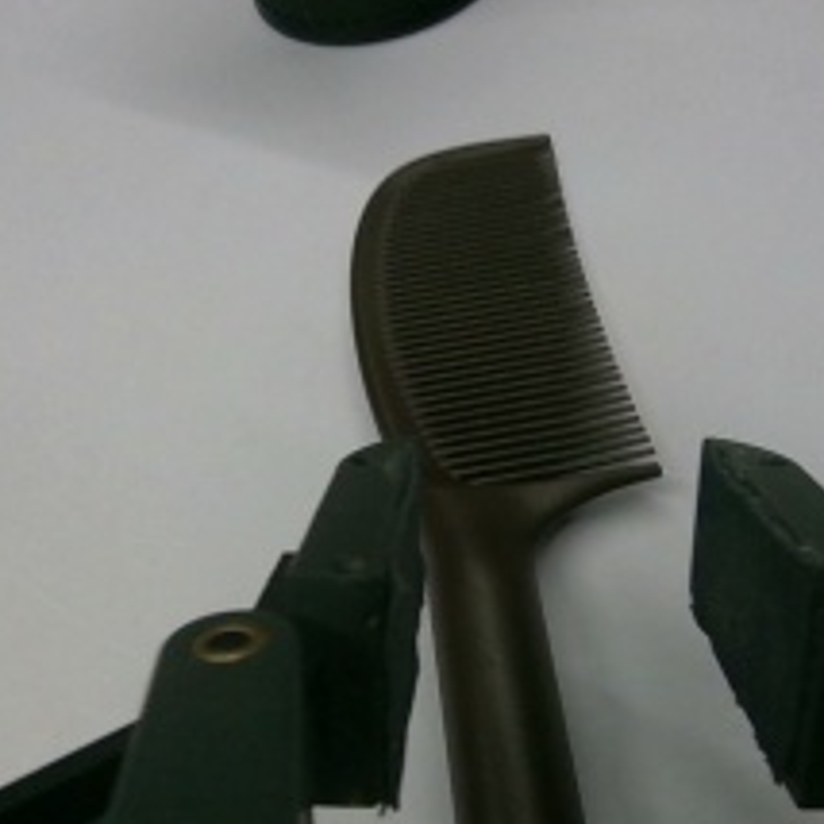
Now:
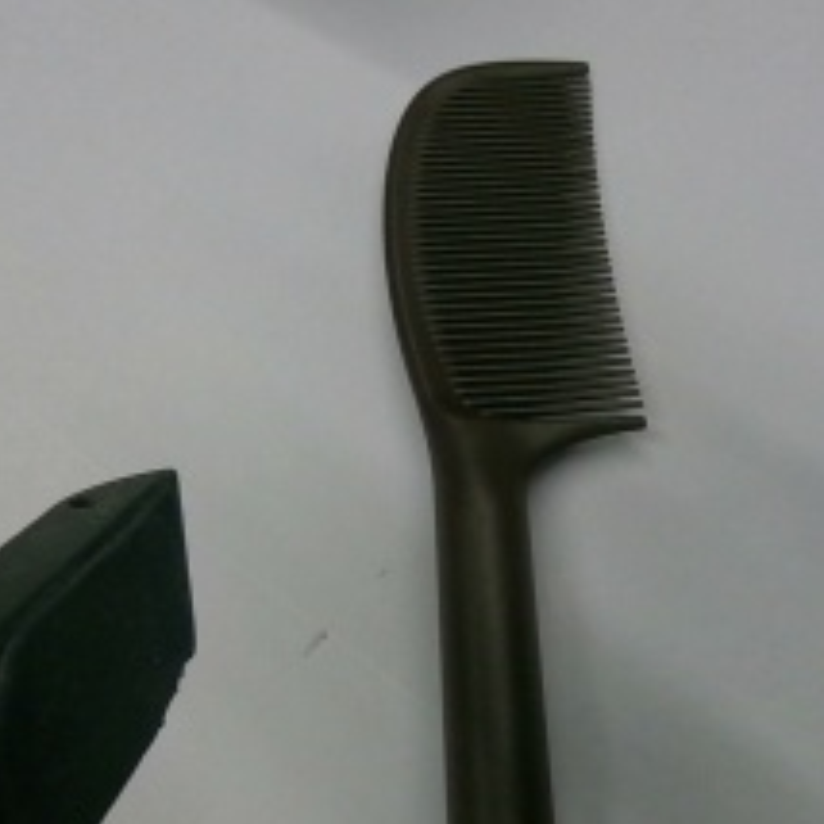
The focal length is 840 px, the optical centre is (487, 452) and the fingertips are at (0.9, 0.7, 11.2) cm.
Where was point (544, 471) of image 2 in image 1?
[551, 539]
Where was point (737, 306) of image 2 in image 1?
[743, 335]
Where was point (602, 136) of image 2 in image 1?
[572, 199]
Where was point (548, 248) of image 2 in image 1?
[528, 309]
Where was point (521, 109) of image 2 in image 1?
[486, 185]
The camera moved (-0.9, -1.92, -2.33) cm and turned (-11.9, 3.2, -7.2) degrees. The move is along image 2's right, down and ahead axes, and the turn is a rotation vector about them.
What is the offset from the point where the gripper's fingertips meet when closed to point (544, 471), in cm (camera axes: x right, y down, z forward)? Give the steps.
Same point in image 1: (551, 539)
Lens distortion: small
Without the rotation = (551, 539) rotated by (11.9, -3.2, 7.2) degrees = (503, 369)
Disparity in y = 369 - 471 = -102 px
Pixels from centre = 369 - 452 = -83 px
Depth = (focal length × move down - pixels from centre × move ahead) / disparity = (840 × (-1.92) - (-83) × (-2.33)) / (-102) = (-1612.8 - 193.39) / (-102) = -1806.19 / (-102) = 17.7 cm
Right of the camera = (x - centre x) × depth / focal length = (544 - 487) × 17.7 / 840 = 1.2 cm
Down from the camera = (y - centre y) × depth / focal length = (471 - 452) × 17.7 / 840 = 0.4 cm
Offset = (right, down, depth) - fingertips = (1.2, 0.4, 17.7) - (0.9, 0.7, 11.2) = (0.3, -0.3, 6.5) cm
Between the fingers? no
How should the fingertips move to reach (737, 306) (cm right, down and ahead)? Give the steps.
Same point in image 1: (743, 335)
Lens distortion: small
Without the rotation = (743, 335) rotated by (11.9, -3.2, 7.2) degrees = (728, 185)
Disparity in y = 185 - 306 = -121 px
Pixels from centre = 185 - 452 = -267 px
Depth = (focal length × move down - pixels from centre × move ahead) / disparity = (840 × (-1.92) - (-267) × (-2.33)) / (-121) = (-1612.8 - 622.11) / (-121) = -2234.91 / (-121) = 18.5 cm
Right of the camera = (x - centre x) × depth / focal length = (737 - 487) × 18.5 / 840 = 5.5 cm
Down from the camera = (y - centre y) × depth / focal length = (306 - 452) × 18.5 / 840 = -3.2 cm
Offset = (right, down, depth) - fingertips = (5.5, -3.2, 18.5) - (0.9, 0.7, 11.2) = (4.6, -3.9, 7.3) cm
Between the fingers? no
